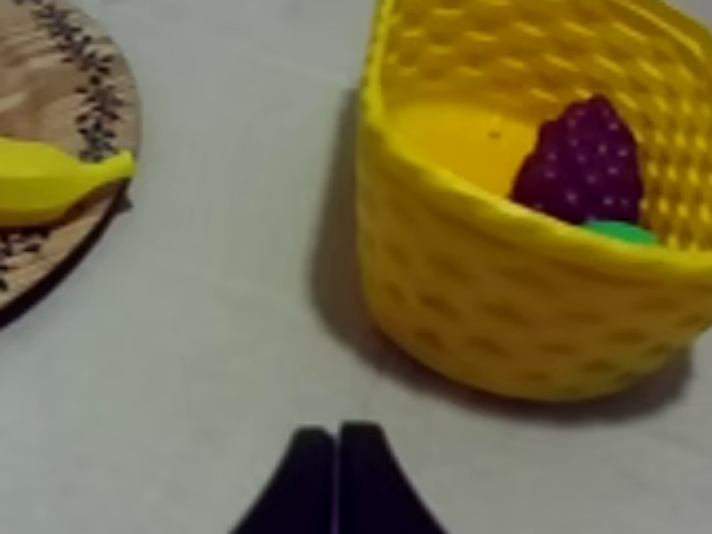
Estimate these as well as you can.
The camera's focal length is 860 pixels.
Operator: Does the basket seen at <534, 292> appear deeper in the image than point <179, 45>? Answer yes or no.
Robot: No
